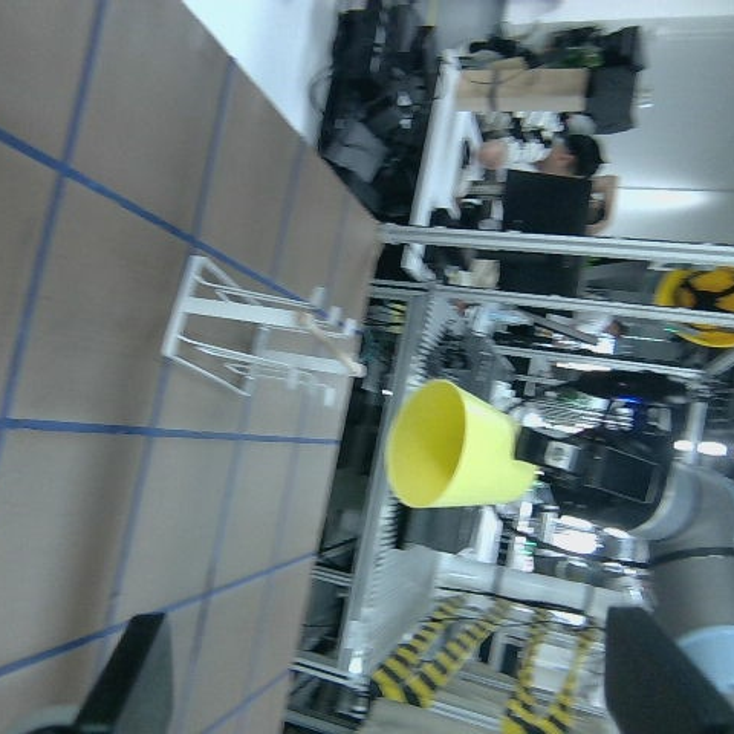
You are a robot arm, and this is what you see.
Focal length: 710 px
Compute the distance along the gripper's forward axis from the finger tips to the bright yellow IKEA cup located at (451, 442). Reply in plain English.
Answer: Estimated 36.9 centimetres.
Tell me the sideways offset of the bright yellow IKEA cup located at (451, 442) relative to the end effector. Reply in plain English.
Answer: About 8.0 centimetres right.
